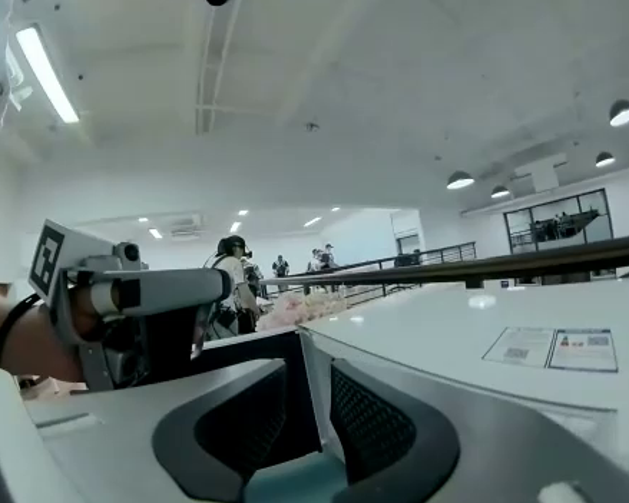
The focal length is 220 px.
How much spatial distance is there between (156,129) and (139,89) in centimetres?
81.3

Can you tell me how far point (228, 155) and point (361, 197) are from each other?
8.537 ft

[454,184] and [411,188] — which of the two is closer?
[454,184]

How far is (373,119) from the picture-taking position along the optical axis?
338.0 centimetres

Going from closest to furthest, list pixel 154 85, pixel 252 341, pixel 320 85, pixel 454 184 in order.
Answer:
pixel 252 341, pixel 154 85, pixel 320 85, pixel 454 184

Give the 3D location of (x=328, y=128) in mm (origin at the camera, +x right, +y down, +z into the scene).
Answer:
(258, -2147, 3504)

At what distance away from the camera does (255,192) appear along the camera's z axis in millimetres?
3364

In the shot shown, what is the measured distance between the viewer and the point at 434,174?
202.88 inches

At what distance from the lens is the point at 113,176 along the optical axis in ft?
7.814

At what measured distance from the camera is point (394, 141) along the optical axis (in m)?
3.986

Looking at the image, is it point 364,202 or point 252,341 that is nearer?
point 252,341

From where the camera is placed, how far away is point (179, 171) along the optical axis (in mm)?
2813

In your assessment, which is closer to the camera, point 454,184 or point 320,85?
point 320,85

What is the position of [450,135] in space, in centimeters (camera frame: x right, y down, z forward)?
(284.7, -243.0, 384.0)

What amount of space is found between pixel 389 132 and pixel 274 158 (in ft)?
7.260

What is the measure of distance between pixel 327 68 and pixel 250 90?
106.9cm

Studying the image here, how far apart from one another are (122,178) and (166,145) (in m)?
0.820

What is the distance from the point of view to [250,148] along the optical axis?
10.572 feet

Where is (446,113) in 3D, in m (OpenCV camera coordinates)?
(2.391, -2.494, 3.237)

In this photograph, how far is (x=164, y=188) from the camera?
2.728m

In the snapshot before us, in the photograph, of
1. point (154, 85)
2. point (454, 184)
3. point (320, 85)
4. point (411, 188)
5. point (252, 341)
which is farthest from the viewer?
point (411, 188)

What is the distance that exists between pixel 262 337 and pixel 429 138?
503.0 centimetres

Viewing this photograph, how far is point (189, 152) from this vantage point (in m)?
2.845
